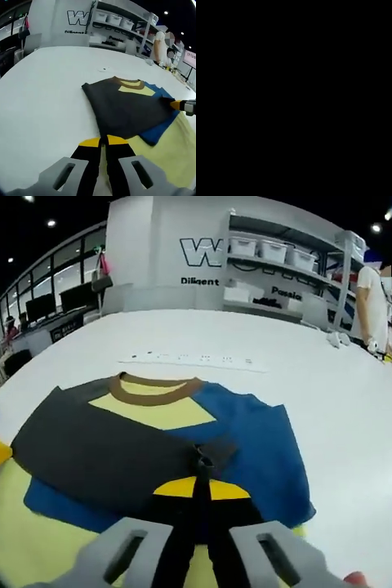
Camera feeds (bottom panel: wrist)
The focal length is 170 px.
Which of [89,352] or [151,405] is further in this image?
[89,352]

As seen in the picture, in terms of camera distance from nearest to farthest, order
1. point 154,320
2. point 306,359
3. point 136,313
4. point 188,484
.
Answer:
point 188,484
point 306,359
point 154,320
point 136,313

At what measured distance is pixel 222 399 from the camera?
0.732ft

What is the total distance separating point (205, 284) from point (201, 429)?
246.7cm

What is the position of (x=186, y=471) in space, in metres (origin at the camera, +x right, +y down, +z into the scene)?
(-0.008, 0.065, 0.130)

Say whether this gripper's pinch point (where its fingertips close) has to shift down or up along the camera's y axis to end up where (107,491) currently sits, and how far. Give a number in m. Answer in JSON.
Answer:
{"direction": "down", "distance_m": 0.022}

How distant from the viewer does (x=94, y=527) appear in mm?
86

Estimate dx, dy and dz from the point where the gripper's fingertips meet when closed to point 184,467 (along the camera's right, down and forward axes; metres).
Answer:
(-0.022, 0.001, 0.010)

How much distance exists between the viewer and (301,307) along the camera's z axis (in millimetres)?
1578

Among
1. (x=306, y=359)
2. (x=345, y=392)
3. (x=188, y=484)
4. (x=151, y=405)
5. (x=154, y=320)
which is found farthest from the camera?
(x=154, y=320)

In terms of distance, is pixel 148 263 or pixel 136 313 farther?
pixel 148 263

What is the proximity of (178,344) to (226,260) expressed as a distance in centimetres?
163.0

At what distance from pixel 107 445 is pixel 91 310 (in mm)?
2486

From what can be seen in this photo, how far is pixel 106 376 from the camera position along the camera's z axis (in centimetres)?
27.8

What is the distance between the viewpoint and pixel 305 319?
56.88 inches

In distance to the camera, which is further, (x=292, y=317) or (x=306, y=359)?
(x=292, y=317)

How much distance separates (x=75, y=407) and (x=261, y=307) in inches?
76.22

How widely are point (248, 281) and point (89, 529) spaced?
264.0 cm

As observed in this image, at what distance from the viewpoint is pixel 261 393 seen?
0.243 m

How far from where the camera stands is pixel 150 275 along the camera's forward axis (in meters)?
1.879

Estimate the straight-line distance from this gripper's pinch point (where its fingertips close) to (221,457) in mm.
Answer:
24

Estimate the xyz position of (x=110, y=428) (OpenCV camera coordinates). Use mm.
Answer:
(-97, 40, 176)

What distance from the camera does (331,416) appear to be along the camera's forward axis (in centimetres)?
20.0

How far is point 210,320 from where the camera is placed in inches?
24.14

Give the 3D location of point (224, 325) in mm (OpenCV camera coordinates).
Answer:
(98, -229, 555)

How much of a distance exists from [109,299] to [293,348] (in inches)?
88.69

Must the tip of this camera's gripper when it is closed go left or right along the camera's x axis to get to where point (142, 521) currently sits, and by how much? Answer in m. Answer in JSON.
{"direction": "left", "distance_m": 0.036}
